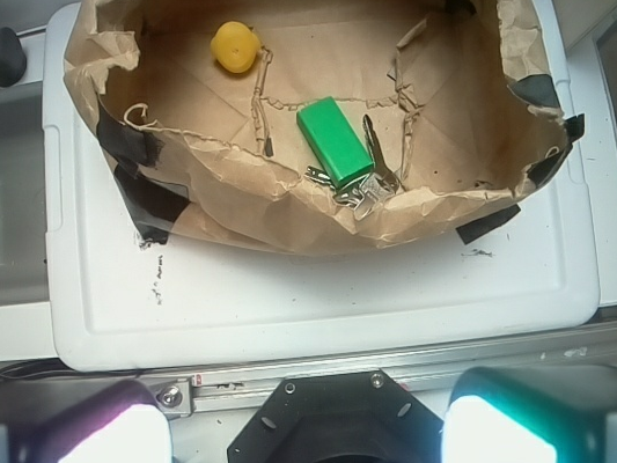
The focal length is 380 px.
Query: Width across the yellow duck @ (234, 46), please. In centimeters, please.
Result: 3.4 cm.
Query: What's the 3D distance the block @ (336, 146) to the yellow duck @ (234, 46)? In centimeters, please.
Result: 10.4 cm.
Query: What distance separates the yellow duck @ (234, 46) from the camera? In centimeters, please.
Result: 26.9 cm.
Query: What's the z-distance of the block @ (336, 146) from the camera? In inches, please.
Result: 10.5 in.
